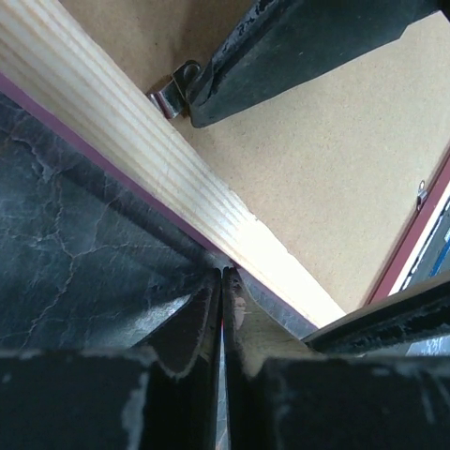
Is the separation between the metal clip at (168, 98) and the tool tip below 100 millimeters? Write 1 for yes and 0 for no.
1

